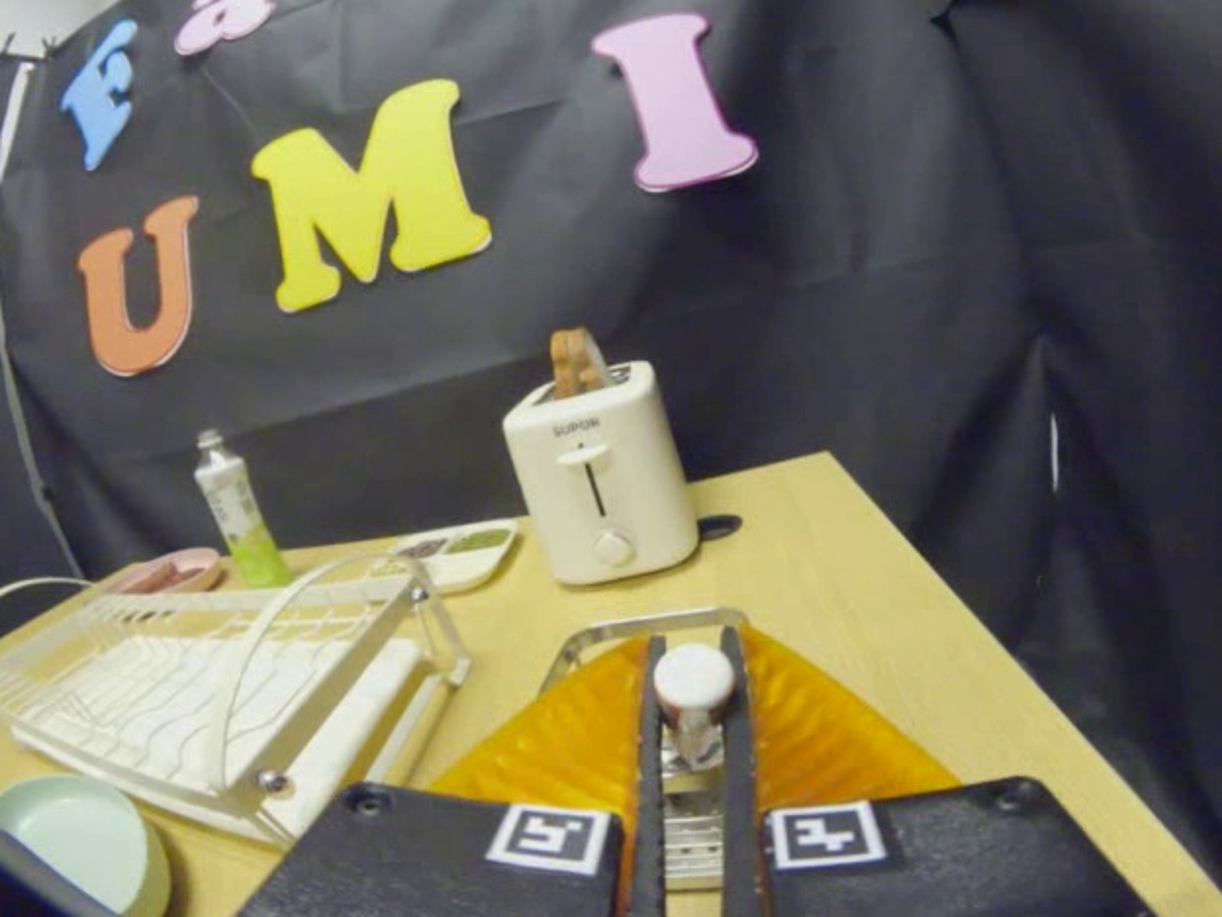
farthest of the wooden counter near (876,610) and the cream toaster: cream toaster
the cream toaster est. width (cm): 12.0
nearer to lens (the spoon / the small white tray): spoon
